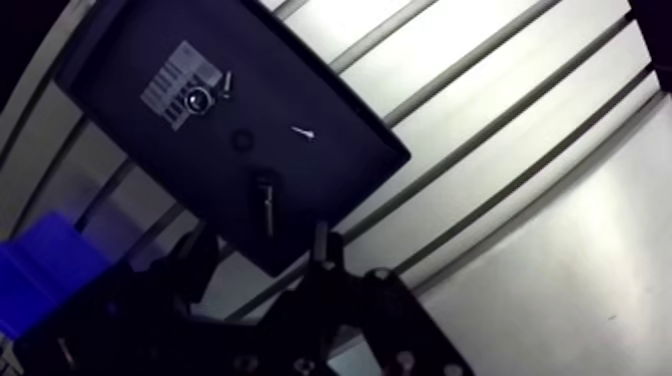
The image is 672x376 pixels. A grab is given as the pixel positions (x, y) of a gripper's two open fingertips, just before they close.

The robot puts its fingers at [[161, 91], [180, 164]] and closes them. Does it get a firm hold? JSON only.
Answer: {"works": false, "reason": "misses"}

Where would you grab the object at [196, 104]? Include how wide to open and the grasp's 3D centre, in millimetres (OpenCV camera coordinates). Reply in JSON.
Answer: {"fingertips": [[168, 91], [257, 96]], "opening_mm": 60, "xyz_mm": [-77, -67, 230]}

